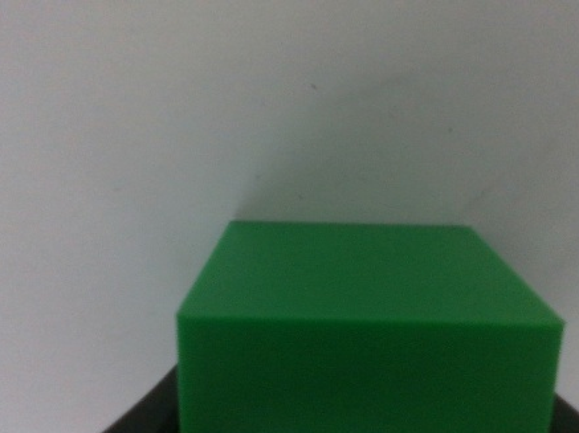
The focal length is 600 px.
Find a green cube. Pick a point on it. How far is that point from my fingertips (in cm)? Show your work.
Where the fingertips would meet: pixel (343, 402), depth ≈ 11.9 cm
Green cube: pixel (370, 338), depth ≈ 8.1 cm
Forward = object depth - fingertip depth = 8.1 - 11.9 = -3.8 cm
Right of the fingertips ≈ 0.1 cm
Down from the fingertips ≈ -1.9 cm
Distance = √(forward² + right² + down²) = √((-3.8)² + 0.1² + (-1.9)²) = 4.2 cm
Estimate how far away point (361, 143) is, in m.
0.123
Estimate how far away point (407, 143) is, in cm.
12.3
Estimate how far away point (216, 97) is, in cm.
12.1
